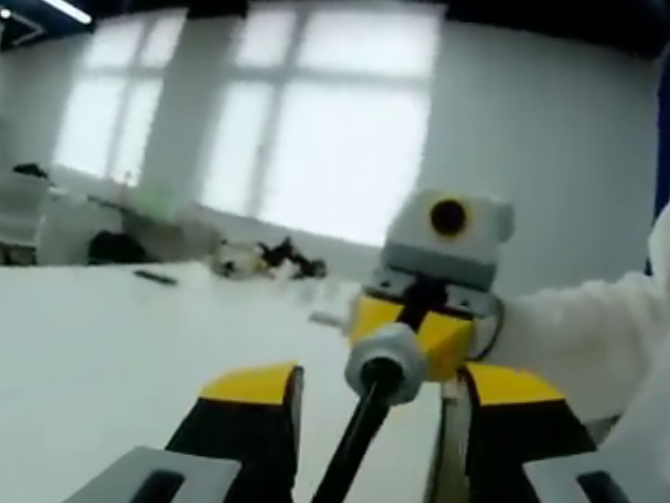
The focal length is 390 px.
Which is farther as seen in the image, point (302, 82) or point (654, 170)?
point (302, 82)

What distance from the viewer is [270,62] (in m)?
2.596

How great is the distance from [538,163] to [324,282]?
55.81 inches

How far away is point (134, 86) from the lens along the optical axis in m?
2.992

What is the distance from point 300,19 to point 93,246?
2140 mm

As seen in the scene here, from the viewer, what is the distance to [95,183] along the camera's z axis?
312.7cm

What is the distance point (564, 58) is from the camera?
6.410 ft

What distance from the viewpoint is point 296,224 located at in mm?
2572

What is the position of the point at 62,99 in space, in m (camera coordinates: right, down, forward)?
(-3.060, -1.482, 3.323)

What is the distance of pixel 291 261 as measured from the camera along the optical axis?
1871mm

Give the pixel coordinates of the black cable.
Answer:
(334, 466)

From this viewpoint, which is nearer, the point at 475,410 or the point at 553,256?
the point at 475,410

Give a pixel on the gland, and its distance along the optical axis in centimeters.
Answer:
(388, 366), 10.3 centimeters

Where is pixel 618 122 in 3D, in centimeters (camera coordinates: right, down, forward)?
(174.2, -73.9, 186.0)

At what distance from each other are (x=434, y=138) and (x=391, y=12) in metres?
0.979

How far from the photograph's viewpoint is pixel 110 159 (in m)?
3.072

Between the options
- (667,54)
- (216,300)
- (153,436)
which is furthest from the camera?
(667,54)

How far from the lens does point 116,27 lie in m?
3.103

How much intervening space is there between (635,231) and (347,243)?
1.820 m
